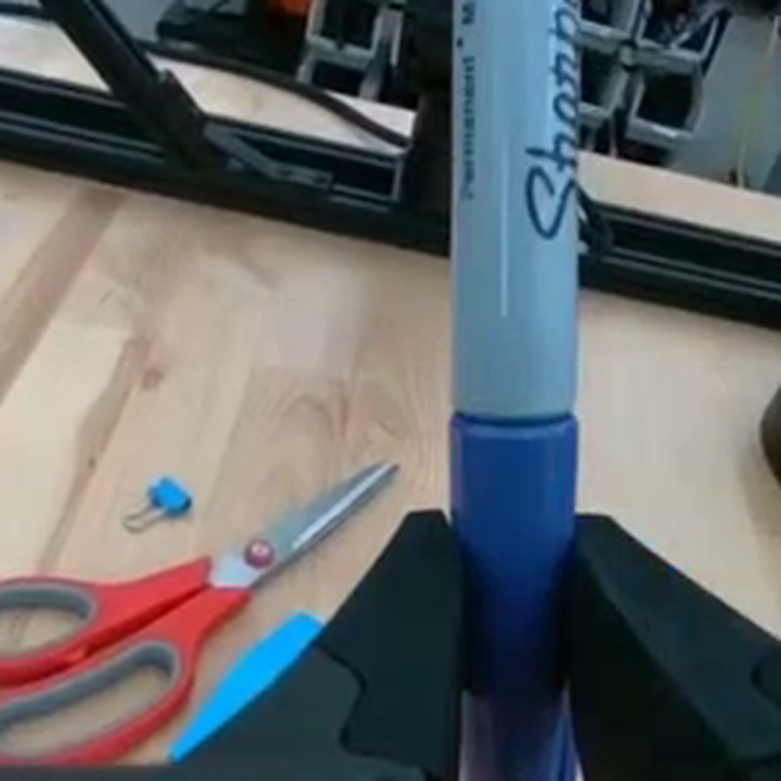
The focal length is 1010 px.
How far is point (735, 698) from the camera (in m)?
0.065
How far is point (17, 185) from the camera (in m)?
0.541
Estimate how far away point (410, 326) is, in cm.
51.5
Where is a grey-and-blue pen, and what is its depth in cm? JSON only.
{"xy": [517, 129], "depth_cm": 9.0}
